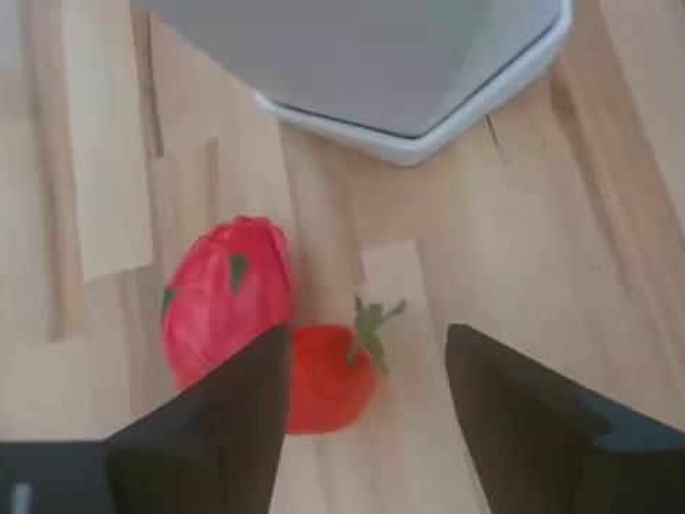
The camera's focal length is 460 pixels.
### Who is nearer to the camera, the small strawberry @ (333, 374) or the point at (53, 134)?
The small strawberry @ (333, 374)

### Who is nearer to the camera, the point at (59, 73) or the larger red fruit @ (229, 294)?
The larger red fruit @ (229, 294)

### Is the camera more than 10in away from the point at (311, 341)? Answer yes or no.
No

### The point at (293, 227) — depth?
0.199m

